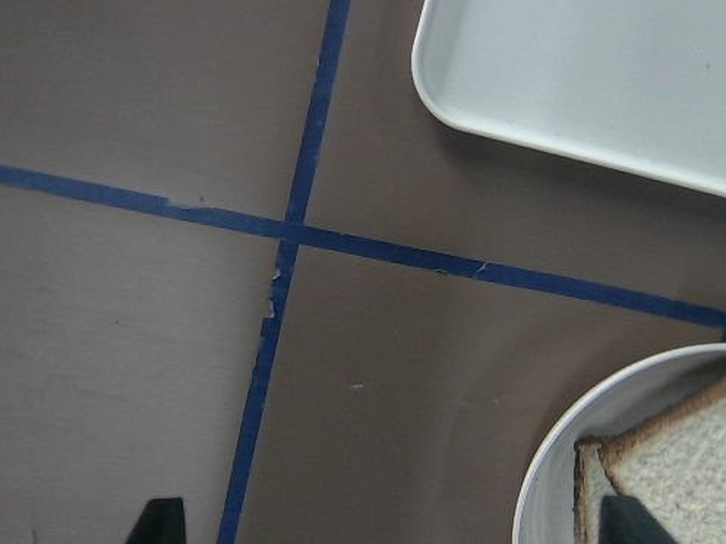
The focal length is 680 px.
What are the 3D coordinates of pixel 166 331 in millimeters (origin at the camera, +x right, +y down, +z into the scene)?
(-103, 31, 350)

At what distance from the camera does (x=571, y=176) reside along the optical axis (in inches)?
13.77

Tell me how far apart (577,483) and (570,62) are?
21.8 cm

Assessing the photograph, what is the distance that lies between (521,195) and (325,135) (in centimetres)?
10.4

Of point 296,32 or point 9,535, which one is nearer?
point 296,32

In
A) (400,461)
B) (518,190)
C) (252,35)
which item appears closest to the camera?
(252,35)

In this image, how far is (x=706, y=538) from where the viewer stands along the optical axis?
35.3 cm

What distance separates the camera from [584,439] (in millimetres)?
364

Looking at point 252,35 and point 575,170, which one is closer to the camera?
point 252,35

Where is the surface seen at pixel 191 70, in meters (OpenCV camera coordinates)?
(-0.084, -0.098, 0.327)

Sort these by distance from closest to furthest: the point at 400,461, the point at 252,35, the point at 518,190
the point at 252,35, the point at 518,190, the point at 400,461

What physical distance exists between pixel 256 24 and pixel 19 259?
0.551ft

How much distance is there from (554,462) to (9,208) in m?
0.31

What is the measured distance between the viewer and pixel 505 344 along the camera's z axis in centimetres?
36.4

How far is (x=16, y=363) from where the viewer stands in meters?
0.35

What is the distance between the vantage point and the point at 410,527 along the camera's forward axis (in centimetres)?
38.0

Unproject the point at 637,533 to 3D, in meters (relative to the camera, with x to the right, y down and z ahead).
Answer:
(0.051, 0.049, 0.130)

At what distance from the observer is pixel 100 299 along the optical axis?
344 millimetres

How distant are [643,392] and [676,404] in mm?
17

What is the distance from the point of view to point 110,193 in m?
0.34

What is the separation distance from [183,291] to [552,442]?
203 mm

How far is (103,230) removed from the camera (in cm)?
33.8
